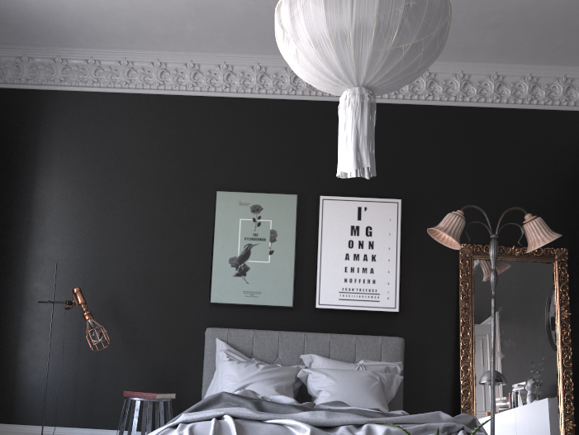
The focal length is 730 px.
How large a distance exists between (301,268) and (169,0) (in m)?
2.62

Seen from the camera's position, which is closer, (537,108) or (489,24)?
(489,24)

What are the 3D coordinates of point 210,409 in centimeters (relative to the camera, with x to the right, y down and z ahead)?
(-49, 119, 447)

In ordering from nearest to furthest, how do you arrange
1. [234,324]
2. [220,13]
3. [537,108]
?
[220,13], [234,324], [537,108]

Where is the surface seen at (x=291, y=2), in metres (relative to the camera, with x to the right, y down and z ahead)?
(0.00, -0.90, 3.17)

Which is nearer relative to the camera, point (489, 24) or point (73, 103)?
point (489, 24)

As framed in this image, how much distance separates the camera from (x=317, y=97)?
712 centimetres

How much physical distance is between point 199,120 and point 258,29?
3.49 feet

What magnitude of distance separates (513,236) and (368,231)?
1.35m

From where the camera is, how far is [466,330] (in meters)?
6.69

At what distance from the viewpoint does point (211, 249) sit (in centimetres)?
678

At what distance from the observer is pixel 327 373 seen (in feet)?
19.9

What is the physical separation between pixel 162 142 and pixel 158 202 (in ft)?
1.91

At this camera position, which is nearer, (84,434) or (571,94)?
(84,434)

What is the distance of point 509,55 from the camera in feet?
22.9

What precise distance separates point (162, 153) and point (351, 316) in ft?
7.74

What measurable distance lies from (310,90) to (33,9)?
8.56ft

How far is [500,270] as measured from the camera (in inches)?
270

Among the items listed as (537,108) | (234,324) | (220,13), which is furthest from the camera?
(537,108)

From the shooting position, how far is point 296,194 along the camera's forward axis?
6919 mm

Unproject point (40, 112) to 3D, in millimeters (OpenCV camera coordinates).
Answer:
(-2409, -1022, 7020)

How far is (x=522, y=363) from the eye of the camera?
6639mm

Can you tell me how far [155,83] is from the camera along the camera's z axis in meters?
7.06
